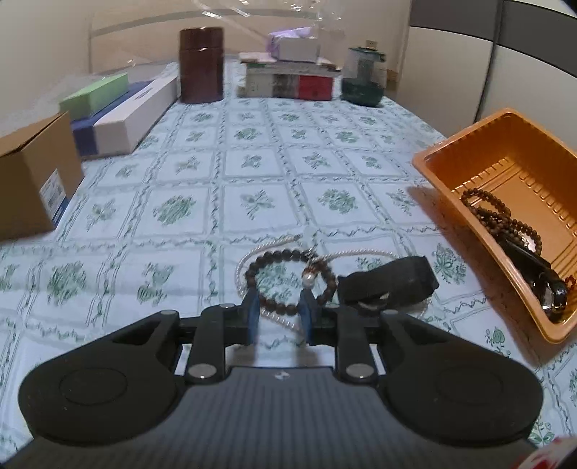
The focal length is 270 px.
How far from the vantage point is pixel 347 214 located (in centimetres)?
26.2

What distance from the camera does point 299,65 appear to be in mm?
551

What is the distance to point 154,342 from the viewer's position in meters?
0.069

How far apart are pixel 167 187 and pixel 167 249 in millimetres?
102

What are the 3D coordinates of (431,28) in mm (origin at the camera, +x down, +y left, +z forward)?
(-1320, -991, 1202)

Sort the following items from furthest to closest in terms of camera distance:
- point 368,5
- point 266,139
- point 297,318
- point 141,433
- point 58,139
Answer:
point 368,5, point 266,139, point 58,139, point 297,318, point 141,433

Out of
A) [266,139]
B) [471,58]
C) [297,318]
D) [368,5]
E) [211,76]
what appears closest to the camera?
[297,318]

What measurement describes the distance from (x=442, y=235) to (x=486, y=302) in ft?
0.298

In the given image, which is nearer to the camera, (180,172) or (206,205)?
(206,205)

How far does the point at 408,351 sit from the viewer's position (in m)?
0.063

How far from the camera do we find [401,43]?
1.542 m

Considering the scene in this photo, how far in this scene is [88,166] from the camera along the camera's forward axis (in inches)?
12.61

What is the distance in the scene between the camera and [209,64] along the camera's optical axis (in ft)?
1.681

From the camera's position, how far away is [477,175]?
0.300 metres

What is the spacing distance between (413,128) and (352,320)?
0.594 m

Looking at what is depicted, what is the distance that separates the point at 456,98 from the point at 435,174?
1.411 meters

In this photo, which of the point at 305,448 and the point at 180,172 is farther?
the point at 180,172

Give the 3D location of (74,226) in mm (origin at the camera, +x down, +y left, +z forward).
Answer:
(-2, 219, 223)

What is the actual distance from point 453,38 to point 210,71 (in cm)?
152.1

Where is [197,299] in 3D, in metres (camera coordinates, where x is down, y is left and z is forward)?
(0.049, 0.059, 0.176)

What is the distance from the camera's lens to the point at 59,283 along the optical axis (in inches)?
6.52

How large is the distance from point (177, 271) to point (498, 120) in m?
0.431

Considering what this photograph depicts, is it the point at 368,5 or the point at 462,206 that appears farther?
the point at 368,5
